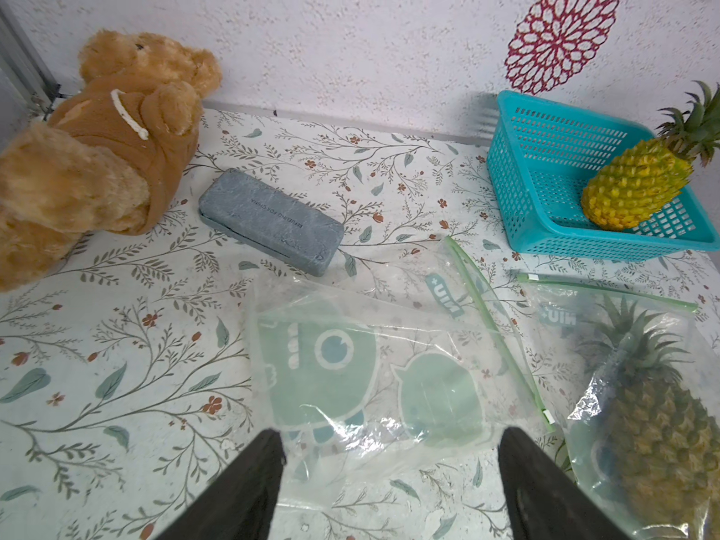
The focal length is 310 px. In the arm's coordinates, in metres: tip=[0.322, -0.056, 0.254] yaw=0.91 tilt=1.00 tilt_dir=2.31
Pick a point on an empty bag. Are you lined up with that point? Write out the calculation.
Empty bag: at (361, 359)
Where the gripper would land if it went straight down: (335, 449)
Offset right in the picture ≈ 0.021 m
Offset up in the picture ≈ 0.084 m
Picture right, in the arm's axes = (cos(yaw), sin(yaw)) = (cos(0.91), sin(0.91)) = (0.614, 0.790)
Picture up, in the arm's axes = (-sin(yaw), cos(yaw)) = (-0.790, 0.614)
Move = offset right × picture right + offset up × picture up = 0.021 × (0.614, 0.790) + 0.084 × (-0.790, 0.614) = (-0.053, 0.068) m
Goal = tip + move = (0.322, -0.056) + (-0.053, 0.068) = (0.269, 0.012) m
Length of the move = √((-0.053)² + 0.068²) = 0.086 m
Lined up (within 0.02 m)? 0.086 ≥ 0.02, so no
